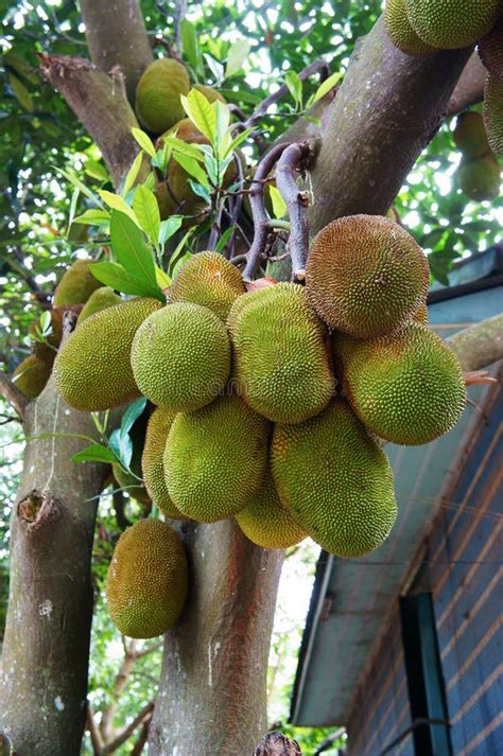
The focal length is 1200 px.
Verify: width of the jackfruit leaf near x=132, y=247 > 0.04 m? yes
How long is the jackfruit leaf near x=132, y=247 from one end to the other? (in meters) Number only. 0.13
